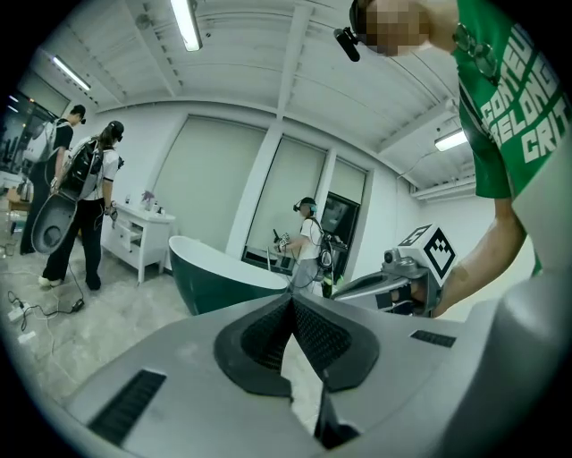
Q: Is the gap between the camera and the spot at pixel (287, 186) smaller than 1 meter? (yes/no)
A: No
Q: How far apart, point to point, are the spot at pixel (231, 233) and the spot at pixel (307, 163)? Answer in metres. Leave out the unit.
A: 1.59
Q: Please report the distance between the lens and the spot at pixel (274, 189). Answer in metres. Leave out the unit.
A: 1.97
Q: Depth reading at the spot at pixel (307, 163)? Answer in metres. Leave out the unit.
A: 2.05
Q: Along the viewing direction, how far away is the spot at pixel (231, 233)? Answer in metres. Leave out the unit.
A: 1.68
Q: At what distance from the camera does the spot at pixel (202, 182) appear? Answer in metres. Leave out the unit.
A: 1.77
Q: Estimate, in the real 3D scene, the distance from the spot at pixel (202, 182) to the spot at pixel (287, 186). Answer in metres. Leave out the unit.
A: 1.29
